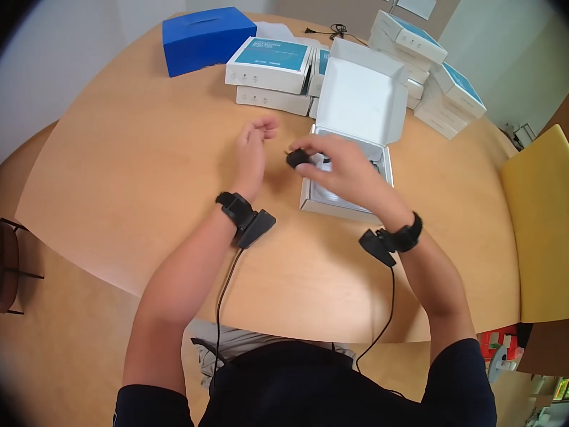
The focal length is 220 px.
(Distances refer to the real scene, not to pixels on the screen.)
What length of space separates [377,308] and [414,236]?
0.176 m

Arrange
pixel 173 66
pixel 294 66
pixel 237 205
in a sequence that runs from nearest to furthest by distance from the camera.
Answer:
pixel 237 205 → pixel 294 66 → pixel 173 66

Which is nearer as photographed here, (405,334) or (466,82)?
(405,334)

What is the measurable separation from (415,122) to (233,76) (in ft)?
1.875

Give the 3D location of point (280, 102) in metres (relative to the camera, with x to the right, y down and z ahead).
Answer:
(-0.011, -0.257, 0.462)

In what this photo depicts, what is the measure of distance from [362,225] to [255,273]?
22.2 centimetres

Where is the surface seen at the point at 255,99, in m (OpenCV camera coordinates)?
(-0.069, -0.265, 0.459)

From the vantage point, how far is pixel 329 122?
420 millimetres

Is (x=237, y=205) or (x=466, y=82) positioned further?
(x=466, y=82)

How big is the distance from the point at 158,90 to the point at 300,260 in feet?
1.997

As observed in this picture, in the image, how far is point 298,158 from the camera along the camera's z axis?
13.38 inches

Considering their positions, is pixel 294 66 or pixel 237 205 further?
pixel 294 66

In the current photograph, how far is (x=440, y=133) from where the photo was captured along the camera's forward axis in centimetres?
59.0

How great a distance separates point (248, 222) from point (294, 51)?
423 mm

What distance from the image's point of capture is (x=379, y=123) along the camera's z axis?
42.2cm

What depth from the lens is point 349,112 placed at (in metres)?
0.413

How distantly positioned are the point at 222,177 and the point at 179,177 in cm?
9.1

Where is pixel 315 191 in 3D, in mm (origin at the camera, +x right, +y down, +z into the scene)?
(52, -38, 372)

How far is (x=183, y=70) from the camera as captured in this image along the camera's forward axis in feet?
1.534

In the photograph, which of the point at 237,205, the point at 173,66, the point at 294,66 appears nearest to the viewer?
the point at 237,205

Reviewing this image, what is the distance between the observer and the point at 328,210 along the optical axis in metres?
0.405

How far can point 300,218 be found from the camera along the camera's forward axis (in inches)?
15.62

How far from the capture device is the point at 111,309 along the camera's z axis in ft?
1.706
